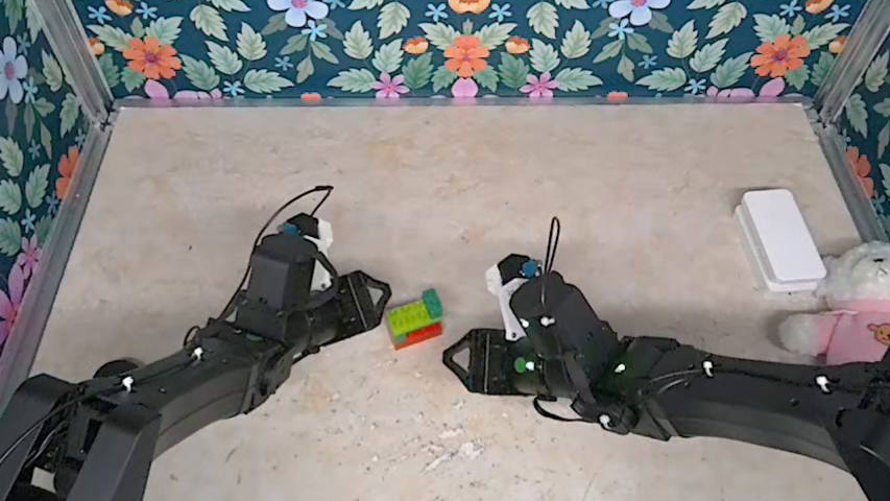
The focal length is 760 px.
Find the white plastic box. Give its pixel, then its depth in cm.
(774, 225), 101.7 cm
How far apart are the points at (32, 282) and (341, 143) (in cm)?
47.8
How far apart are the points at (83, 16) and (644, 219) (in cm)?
87.5
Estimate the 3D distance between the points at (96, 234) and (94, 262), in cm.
5.4
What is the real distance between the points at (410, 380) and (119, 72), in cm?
68.7
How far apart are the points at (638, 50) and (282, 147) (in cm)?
57.2
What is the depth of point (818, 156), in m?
1.166
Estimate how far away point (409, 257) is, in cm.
103.8
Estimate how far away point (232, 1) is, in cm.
111.6
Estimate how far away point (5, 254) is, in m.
1.025
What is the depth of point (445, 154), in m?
1.155
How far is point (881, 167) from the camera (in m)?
1.141
